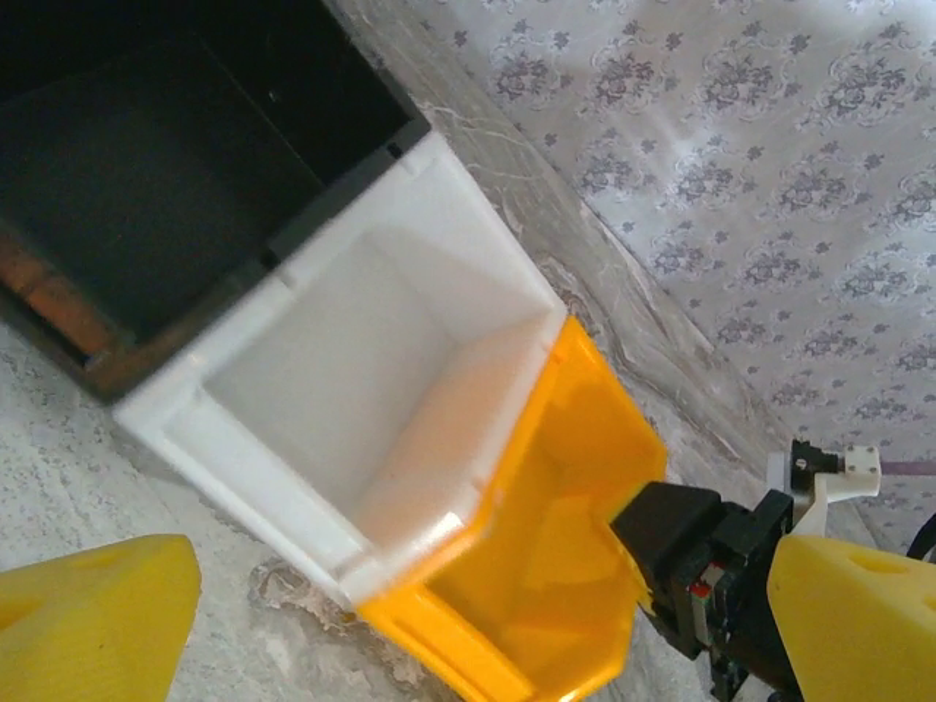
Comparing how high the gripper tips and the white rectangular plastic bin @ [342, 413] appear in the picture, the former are lower.
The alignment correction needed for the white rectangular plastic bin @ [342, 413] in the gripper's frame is 7.1 cm to the left and 8.3 cm down.
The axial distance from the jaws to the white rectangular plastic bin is 18.1 cm.
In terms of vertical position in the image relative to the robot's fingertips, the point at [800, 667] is further down.
